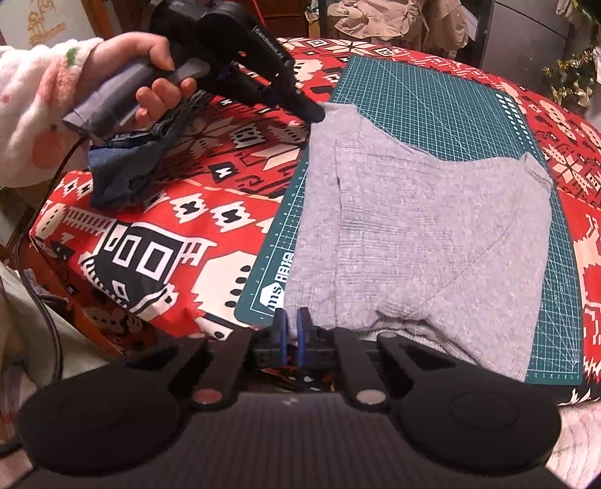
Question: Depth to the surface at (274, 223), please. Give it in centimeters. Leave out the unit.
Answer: 23.3

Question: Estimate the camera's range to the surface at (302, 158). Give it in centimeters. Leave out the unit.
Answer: 27.0

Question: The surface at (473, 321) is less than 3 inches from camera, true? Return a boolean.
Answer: False

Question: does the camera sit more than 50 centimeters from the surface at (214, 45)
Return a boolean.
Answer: False

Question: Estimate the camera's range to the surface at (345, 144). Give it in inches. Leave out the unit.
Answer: 9.5

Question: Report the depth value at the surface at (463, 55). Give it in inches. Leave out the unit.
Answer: 45.2

